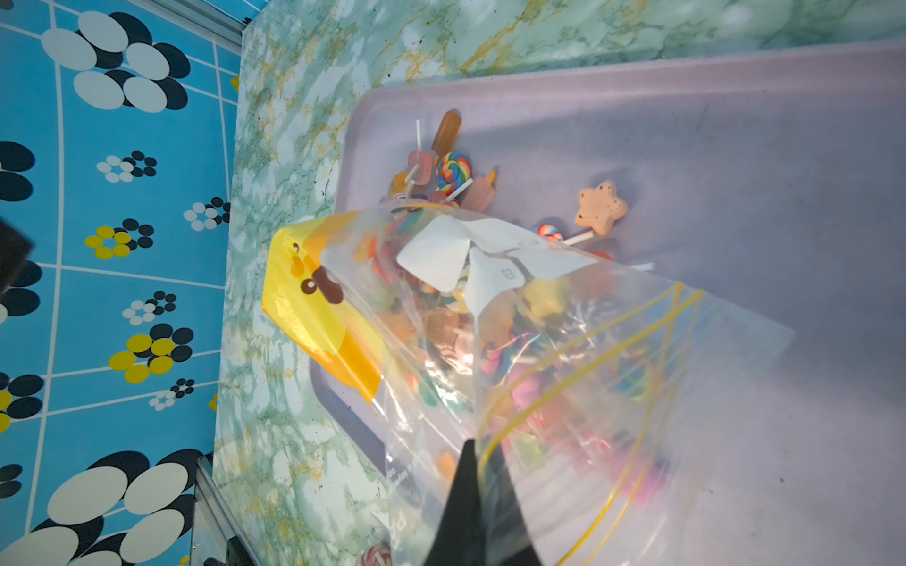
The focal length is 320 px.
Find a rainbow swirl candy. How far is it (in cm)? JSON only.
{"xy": [454, 168], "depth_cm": 21.3}
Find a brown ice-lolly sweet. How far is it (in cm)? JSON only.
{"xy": [445, 138], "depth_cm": 22.4}
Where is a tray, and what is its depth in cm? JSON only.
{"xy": [750, 152], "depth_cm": 12.7}
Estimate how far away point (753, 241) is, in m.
0.125
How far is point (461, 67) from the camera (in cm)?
22.7
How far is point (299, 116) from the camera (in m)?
0.380
